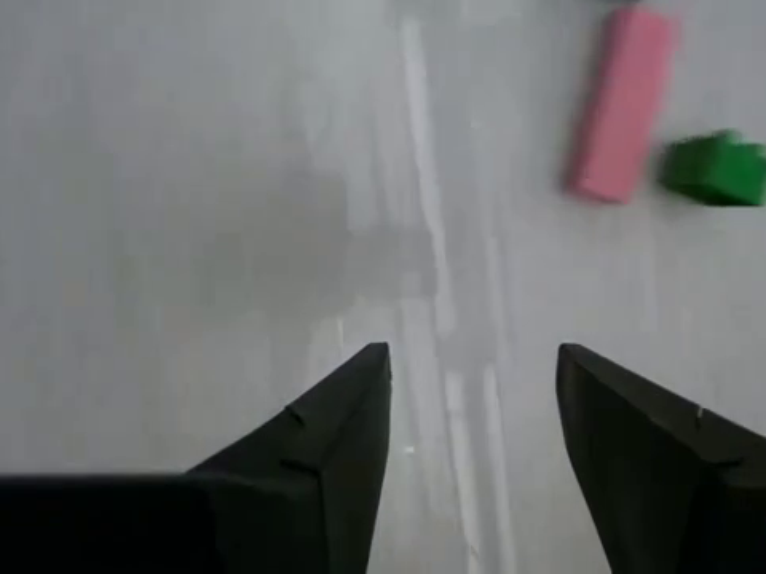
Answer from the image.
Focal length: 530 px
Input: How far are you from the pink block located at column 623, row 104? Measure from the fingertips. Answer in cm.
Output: 15.7 cm.
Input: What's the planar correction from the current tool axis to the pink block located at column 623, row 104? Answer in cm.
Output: Right by 7.3 cm; up by 5.2 cm.
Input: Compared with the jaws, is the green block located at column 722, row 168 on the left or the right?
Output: Right.
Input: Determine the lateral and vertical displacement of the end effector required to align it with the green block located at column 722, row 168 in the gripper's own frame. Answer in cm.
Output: Right by 10.9 cm; up by 2.8 cm.
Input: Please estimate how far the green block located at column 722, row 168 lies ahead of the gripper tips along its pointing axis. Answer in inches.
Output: 4.4 in.
